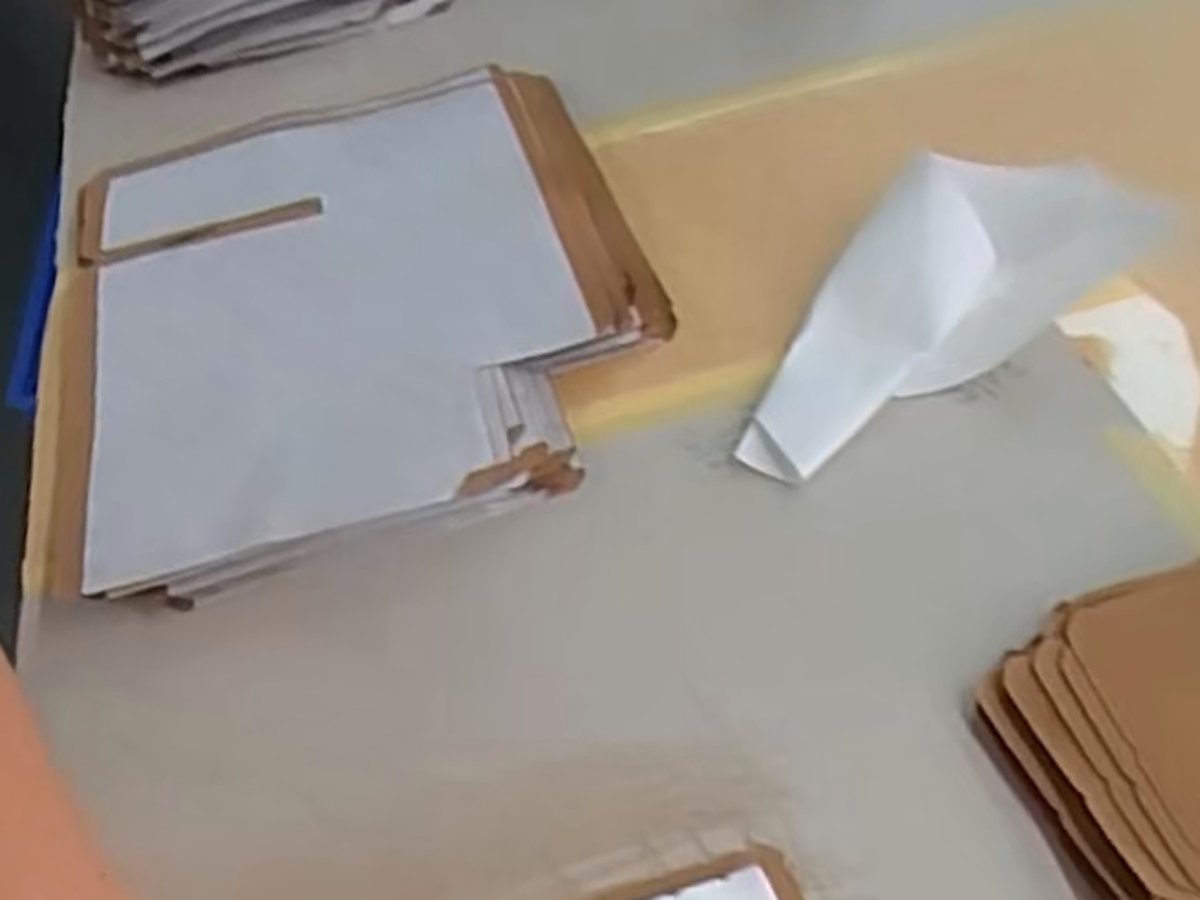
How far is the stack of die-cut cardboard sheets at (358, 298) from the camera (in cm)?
45.2
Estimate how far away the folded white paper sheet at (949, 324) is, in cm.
41.0
